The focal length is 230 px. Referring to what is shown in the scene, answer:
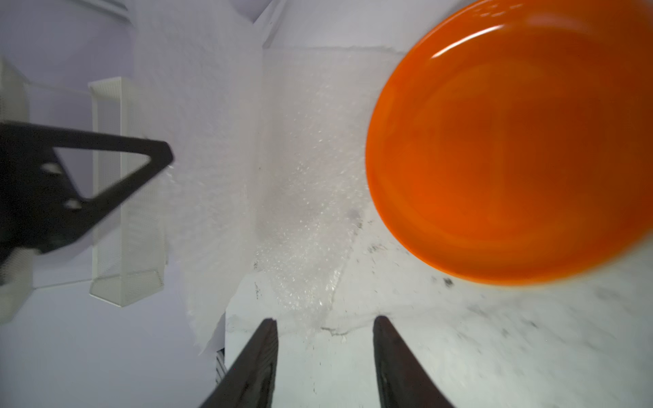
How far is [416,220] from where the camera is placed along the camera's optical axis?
0.544 ft

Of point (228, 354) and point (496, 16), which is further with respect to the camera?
point (228, 354)

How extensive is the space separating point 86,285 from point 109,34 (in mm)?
446

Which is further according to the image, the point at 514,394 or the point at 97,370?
the point at 97,370

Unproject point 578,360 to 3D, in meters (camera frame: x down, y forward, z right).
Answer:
(0.076, 0.118, 0.132)

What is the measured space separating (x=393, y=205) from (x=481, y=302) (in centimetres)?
8.2

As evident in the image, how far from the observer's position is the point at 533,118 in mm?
125

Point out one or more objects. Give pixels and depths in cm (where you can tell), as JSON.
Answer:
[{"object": "lifted wrap", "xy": [205, 158]}, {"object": "plate", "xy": [512, 141], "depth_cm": 13.2}]

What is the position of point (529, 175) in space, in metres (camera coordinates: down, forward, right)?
(-0.013, 0.124, 0.113)

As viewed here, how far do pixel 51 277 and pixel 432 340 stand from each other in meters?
0.619

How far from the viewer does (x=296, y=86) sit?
0.318 m

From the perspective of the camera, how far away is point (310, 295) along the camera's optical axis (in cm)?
29.9

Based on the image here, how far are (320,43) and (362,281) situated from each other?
261mm

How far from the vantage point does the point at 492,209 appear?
13.6 cm

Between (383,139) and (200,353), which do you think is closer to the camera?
(383,139)

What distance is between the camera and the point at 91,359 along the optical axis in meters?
0.465

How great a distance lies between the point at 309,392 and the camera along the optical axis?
30.2cm

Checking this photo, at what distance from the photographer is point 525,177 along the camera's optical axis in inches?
4.94
